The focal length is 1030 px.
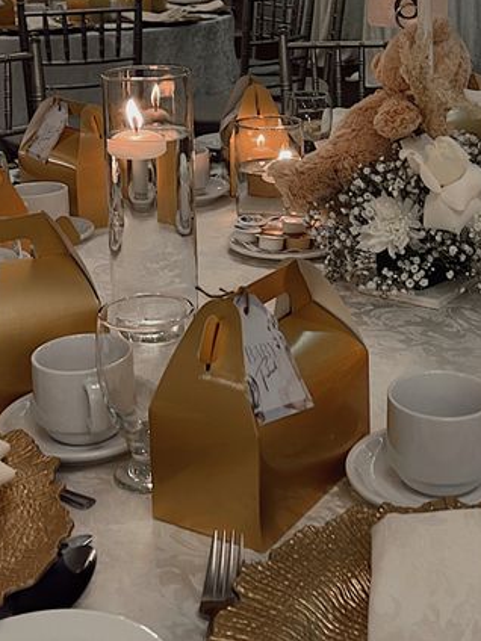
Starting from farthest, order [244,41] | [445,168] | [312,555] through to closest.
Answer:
[244,41]
[445,168]
[312,555]

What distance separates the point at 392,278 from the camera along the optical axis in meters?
1.24

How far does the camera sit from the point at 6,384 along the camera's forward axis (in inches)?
40.5

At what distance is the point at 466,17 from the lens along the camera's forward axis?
18.8 ft

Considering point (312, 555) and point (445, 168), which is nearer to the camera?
point (312, 555)

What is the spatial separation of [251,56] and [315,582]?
13.3ft

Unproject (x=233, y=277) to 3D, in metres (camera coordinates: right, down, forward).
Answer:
(-0.01, -0.06, 1.37)

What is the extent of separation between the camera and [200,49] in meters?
3.81

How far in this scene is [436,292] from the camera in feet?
4.13

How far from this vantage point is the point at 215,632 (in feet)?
2.30

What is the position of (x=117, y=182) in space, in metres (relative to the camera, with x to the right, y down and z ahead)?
(-0.14, -0.16, 1.18)

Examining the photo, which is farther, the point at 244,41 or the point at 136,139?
the point at 244,41

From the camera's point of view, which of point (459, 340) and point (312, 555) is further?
point (459, 340)

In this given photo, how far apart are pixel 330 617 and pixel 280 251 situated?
761mm

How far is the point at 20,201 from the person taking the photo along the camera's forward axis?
129 centimetres

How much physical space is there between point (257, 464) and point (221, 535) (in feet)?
0.20

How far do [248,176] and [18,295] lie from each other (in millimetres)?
638

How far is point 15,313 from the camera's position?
102 cm

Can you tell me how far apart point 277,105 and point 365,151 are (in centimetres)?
70

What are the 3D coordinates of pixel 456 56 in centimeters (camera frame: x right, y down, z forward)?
(27, -33, 126)

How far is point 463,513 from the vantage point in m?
0.76

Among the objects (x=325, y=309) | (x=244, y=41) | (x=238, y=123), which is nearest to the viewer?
(x=325, y=309)

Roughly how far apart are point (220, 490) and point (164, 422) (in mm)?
68
